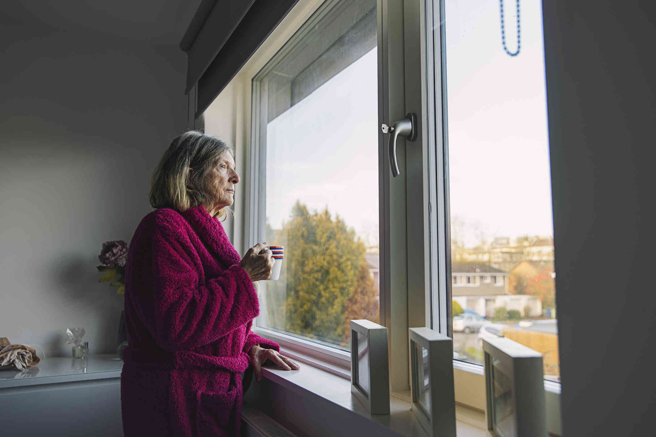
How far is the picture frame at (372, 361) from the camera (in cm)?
86.4
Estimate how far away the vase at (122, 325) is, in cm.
207.8
